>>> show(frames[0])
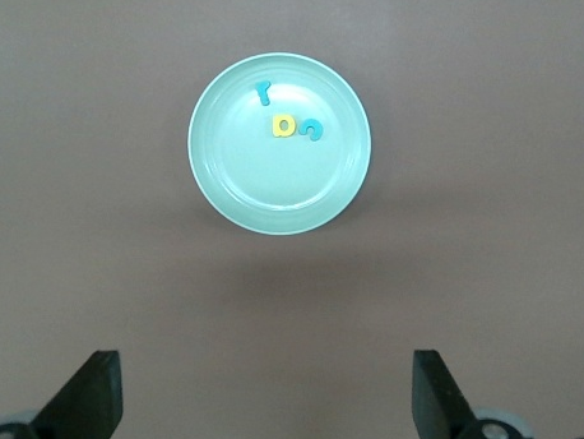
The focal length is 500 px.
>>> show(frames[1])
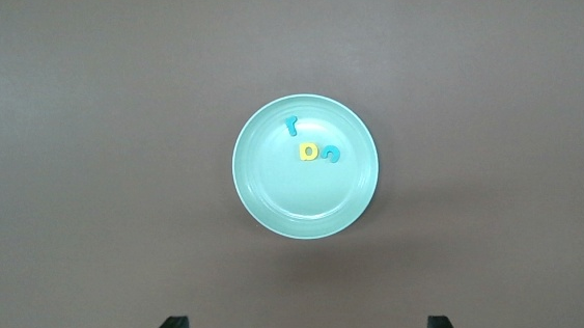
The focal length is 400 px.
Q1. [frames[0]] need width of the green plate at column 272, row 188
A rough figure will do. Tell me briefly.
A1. The green plate at column 272, row 188: about 200 millimeters.

